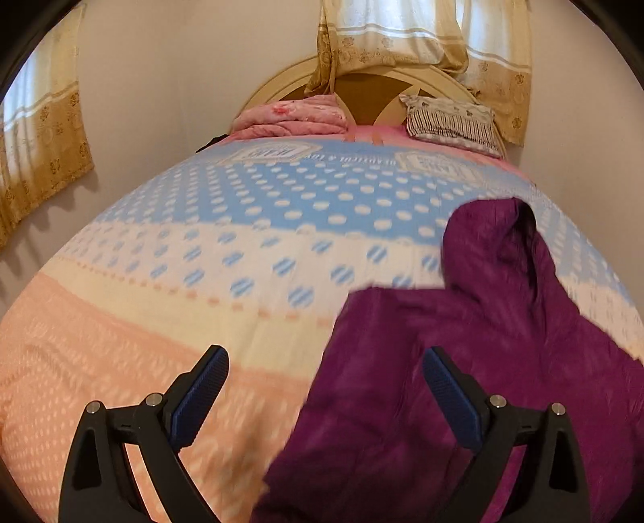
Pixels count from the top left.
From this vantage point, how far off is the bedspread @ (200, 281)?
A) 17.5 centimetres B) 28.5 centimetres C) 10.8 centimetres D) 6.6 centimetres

B) 28.5 centimetres

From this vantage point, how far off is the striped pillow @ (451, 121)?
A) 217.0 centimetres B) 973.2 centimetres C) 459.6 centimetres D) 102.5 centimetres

D) 102.5 centimetres

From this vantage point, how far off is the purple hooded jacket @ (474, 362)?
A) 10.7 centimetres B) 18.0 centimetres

B) 18.0 centimetres

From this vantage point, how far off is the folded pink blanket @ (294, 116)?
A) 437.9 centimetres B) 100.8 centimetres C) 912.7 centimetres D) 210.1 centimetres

B) 100.8 centimetres

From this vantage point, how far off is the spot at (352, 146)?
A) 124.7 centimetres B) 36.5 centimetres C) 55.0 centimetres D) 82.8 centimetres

D) 82.8 centimetres

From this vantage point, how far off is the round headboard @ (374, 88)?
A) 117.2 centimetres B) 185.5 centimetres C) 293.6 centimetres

A) 117.2 centimetres

